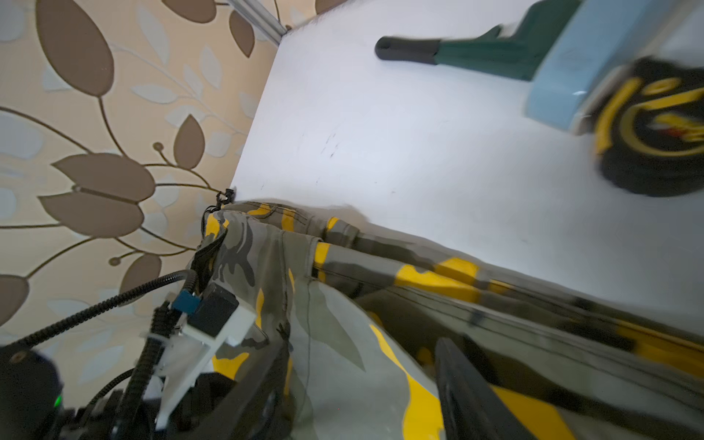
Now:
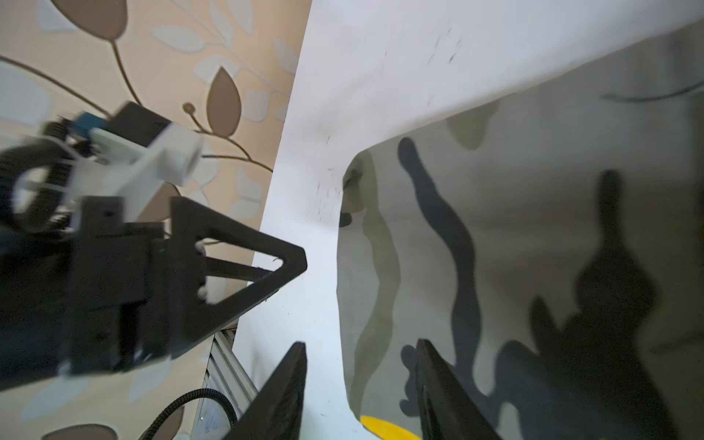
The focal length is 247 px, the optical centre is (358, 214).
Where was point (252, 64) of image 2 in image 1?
[217, 112]
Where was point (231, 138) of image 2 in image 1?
[193, 170]
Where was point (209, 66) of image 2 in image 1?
[179, 114]
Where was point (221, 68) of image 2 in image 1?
[190, 115]
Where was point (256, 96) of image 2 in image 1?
[219, 137]
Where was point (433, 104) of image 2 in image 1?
[318, 183]
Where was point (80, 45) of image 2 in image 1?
[72, 100]
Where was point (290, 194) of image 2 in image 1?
hidden
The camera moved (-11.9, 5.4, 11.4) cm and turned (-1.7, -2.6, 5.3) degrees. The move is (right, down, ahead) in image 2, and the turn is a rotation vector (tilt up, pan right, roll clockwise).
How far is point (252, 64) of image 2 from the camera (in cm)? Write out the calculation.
Same point in image 1: (217, 112)
Lens distortion: small, but non-square pixels can throw off triangulation
Depth by eye ≈ 45.3 cm
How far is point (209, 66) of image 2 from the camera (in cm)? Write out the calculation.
Same point in image 1: (179, 114)
Lens distortion: small, but non-square pixels can throw off triangulation
Depth by eye ≈ 40.8 cm
